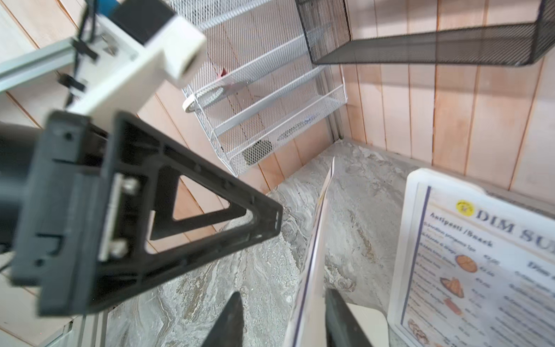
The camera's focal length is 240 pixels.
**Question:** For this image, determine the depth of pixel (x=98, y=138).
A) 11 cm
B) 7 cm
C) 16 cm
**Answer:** A

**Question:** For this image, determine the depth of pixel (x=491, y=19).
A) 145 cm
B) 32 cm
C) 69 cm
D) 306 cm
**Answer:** B

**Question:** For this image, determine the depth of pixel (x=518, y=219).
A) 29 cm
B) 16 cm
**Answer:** B

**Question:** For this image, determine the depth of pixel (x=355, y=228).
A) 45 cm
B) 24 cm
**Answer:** A

